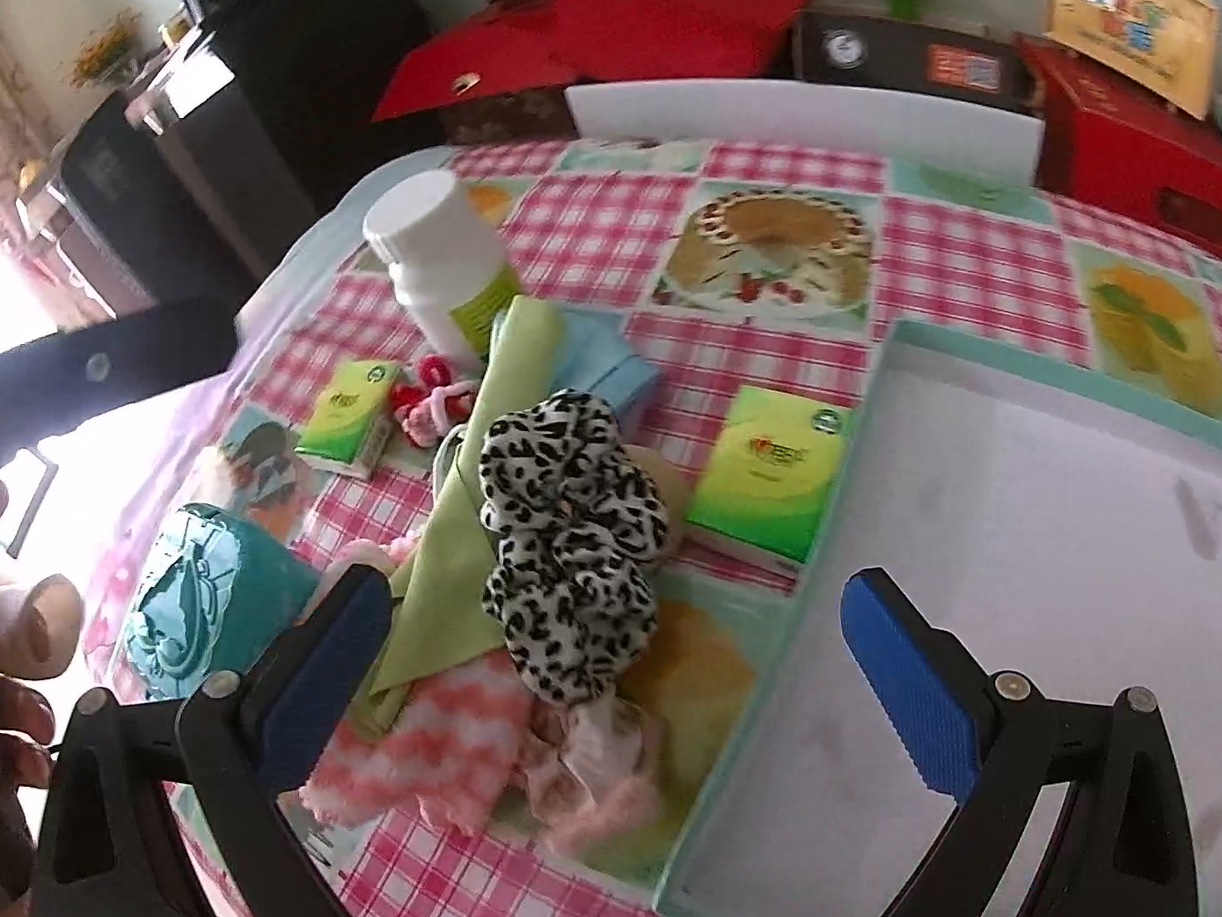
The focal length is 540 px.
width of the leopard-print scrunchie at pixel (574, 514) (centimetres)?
approx. 5 cm
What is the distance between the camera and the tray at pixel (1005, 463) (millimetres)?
approx. 173 mm
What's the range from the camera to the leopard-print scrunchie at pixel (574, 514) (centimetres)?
approx. 16 cm
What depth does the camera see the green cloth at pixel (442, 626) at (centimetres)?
approx. 15 cm
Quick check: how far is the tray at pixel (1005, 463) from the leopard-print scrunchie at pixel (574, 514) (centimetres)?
approx. 17 cm
